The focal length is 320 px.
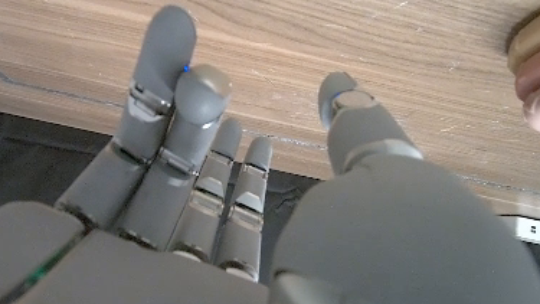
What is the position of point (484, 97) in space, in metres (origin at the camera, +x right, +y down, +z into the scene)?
(0.185, -0.043, 0.328)

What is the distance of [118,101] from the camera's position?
0.47 metres

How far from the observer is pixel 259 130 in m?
0.51

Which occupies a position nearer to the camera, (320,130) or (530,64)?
(530,64)

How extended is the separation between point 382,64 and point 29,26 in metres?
0.33

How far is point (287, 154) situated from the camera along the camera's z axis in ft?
2.06

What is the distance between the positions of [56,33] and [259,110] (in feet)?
0.80

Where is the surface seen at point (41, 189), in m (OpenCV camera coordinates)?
(-0.522, 0.077, 0.653)

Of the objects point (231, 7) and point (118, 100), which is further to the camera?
point (118, 100)

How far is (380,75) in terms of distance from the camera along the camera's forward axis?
0.31 m

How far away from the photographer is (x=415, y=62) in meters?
0.28

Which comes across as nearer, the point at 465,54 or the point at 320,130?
the point at 465,54

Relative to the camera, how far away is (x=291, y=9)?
0.771ft

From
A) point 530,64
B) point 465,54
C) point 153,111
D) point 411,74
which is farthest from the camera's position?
point 411,74

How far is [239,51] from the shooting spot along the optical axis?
0.972 ft

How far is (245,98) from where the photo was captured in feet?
1.31

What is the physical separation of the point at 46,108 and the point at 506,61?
662 millimetres

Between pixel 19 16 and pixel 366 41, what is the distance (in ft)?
1.01

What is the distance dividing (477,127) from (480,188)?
0.32 meters

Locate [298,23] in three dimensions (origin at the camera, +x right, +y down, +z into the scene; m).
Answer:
(0.018, -0.086, 0.250)

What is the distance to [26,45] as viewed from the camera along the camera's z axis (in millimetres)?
331

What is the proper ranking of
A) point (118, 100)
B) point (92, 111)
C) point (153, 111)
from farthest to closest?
point (92, 111) > point (118, 100) > point (153, 111)

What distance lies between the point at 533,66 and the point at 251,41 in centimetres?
18.2
